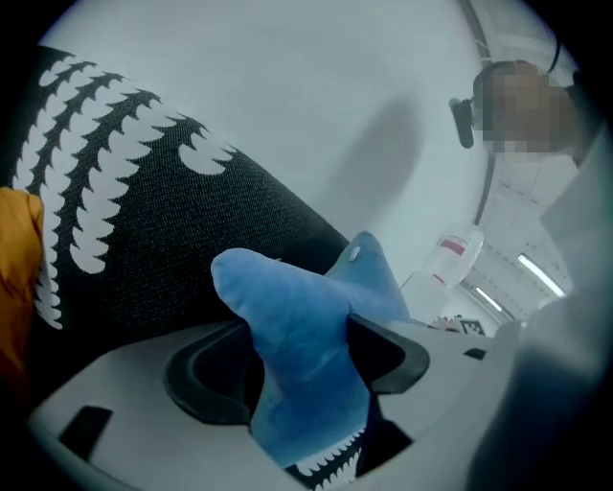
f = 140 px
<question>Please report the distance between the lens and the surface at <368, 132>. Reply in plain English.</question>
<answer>The camera is 22.3 centimetres from the surface at <368, 132>.</answer>
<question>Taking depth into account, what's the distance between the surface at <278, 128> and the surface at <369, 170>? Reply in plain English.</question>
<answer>They're about 19.9 centimetres apart.</answer>
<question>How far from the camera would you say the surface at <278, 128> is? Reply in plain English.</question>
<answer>About 16.8 centimetres.</answer>
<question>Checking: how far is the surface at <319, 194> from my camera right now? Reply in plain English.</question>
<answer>Close to 24.8 centimetres.</answer>
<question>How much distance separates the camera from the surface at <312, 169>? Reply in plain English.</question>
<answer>Approximately 22.0 centimetres.</answer>
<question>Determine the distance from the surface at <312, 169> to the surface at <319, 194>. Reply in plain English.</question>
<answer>4.6 centimetres</answer>
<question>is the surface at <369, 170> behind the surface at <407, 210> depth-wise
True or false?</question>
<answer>False</answer>
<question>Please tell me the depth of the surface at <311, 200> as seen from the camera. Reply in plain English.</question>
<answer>It's 24.8 centimetres away.</answer>
